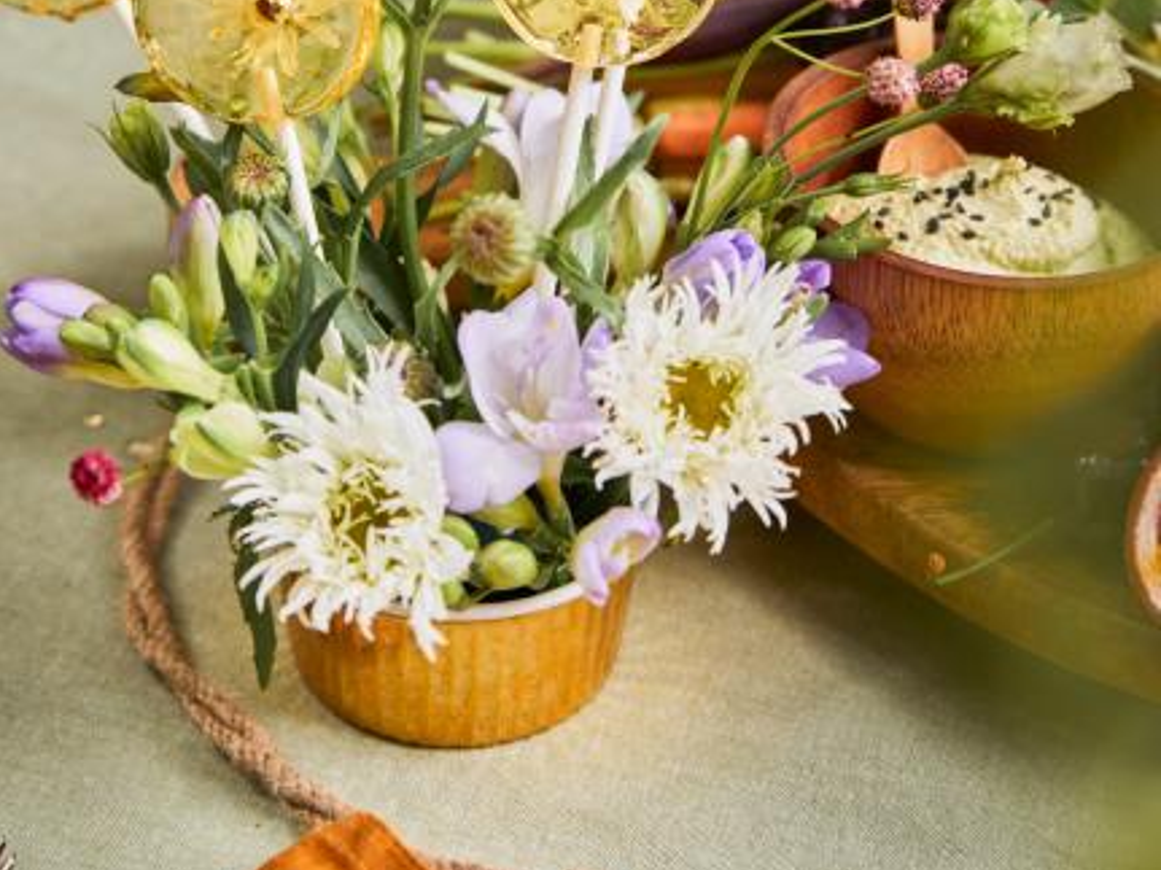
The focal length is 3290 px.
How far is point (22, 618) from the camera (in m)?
0.792
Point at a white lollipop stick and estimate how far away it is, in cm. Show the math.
Location: (297, 189)
Edge pixels: (270, 68), (338, 356)
Size in the image = √((338 - 270)² + (356 - 68)²) = 296 px
True size ≈ 6.3 cm
Depth = focal length × true size / size in the image = 3290 × 6.3 / 296 = 70.0 cm
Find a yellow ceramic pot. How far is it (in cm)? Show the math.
Location: (470, 669)
Edge pixels: (311, 688), (618, 647)
Size in the image = √((618 - 311)² + (688 - 647)²) = 310 px
True size ≈ 6.9 cm
Depth = focal length × true size / size in the image = 3290 × 6.9 / 310 = 73.2 cm
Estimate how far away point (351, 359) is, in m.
0.712
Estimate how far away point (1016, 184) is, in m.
0.790
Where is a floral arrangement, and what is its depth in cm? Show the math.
Location: (488, 281)
Edge pixels: (76, 467), (1111, 22)
Size in the image = √((1111 - 76)² + (467 - 22)²) = 1127 px
True size ≈ 23.8 cm
Depth = focal length × true size / size in the image = 3290 × 23.8 / 1127 = 69.5 cm
